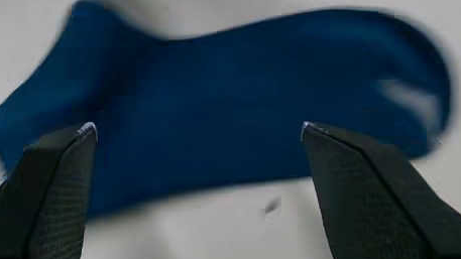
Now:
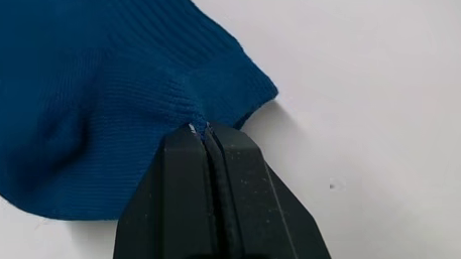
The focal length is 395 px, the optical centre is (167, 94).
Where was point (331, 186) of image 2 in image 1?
out of view
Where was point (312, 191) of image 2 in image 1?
out of view
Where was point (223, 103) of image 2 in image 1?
out of view
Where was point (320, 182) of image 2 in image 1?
out of view
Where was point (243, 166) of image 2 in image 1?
on the gripper
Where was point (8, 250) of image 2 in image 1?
out of view
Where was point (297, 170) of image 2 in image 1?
out of view
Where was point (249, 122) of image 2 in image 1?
out of view
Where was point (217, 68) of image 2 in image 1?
out of view
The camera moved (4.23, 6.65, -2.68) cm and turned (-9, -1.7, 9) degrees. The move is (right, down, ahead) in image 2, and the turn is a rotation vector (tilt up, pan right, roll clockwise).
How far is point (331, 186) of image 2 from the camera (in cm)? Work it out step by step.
Match in image 1: out of view, so can't triangulate
Depth by eye: about 12.7 cm
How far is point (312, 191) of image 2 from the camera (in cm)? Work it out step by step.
Match in image 1: out of view, so can't triangulate
Depth by eye: about 12.7 cm
